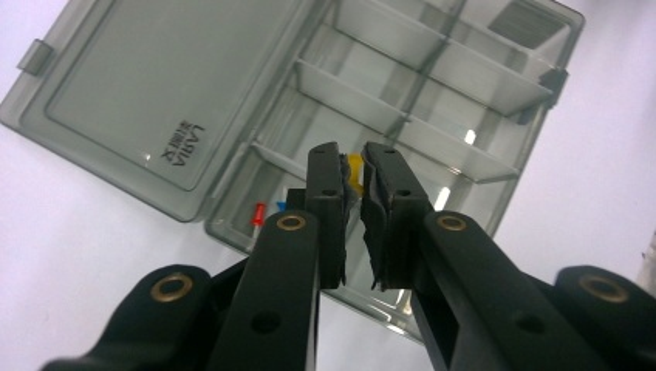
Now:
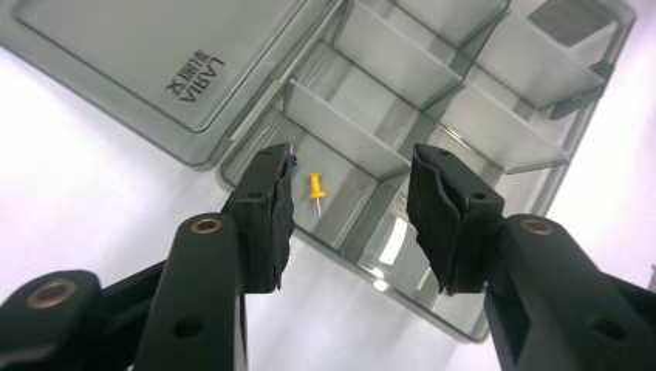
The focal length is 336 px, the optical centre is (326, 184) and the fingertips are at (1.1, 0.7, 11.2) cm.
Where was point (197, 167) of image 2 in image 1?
[188, 223]
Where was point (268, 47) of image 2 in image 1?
[238, 108]
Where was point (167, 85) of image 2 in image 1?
[162, 154]
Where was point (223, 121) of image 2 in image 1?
[208, 180]
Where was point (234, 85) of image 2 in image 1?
[214, 147]
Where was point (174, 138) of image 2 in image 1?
[171, 198]
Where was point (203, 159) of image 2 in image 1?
[193, 216]
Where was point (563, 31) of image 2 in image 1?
[525, 36]
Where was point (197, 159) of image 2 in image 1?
[189, 216]
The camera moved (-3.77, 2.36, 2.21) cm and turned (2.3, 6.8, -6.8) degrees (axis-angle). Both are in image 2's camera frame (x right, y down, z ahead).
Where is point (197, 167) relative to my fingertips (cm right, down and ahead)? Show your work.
Same point in image 1: (188, 223)
Lens distortion: small
Corrected for the turn = (188, 223) rotated by (-2.3, -6.8, 6.8) degrees = (133, 219)
Disparity in x = 133 - 197 = -64 px
Pixels from centre = 133 - 326 = -193 px
Depth = (focal length * move right - pixels from centre * move ahead) / disparity = (336 * (-3.77) - (-193) * 2.21) / (-64) = (-1266.72 - (-426.53)) / (-64) = -840.19 / (-64) = 13.1 cm
Right of the camera = (x - centre x) * depth / focal length = (197 - 326) * 13.1 / 336 = -5.0 cm
Down from the camera = (y - centre y) * depth / focal length = (167 - 184) * 13.1 / 336 = -0.7 cm
Offset = (right, down, depth) - fingertips = (-5.0, -0.7, 13.1) - (1.1, 0.7, 11.2) = (-6.1, -1.4, 1.9) cm
Would the fingertips close on that exact spot? no
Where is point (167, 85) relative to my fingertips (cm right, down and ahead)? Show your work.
Same point in image 1: (162, 154)
Lens distortion: small
Corrected for the turn = (162, 154) rotated by (-2.3, -6.8, 6.8) degrees = (115, 143)
Disparity in y = 143 - 85 = 58 px
Pixels from centre = 143 - 184 = -41 px
Depth = (focal length * move down - pixels from centre * move ahead) / disparity = (336 * 2.36 - (-41) * 2.21) / 58 = (792.96 - (-90.61)) / 58 = 883.57 / 58 = 15.2 cm
Right of the camera = (x - centre x) * depth / focal length = (167 - 326) * 15.2 / 336 = -7.2 cm
Down from the camera = (y - centre y) * depth / focal length = (85 - 184) * 15.2 / 336 = -4.5 cm
Offset = (right, down, depth) - fingertips = (-7.2, -4.5, 15.2) - (1.1, 0.7, 11.2) = (-8.3, -5.2, 4.0) cm
Would the fingertips close on that exact spot? no
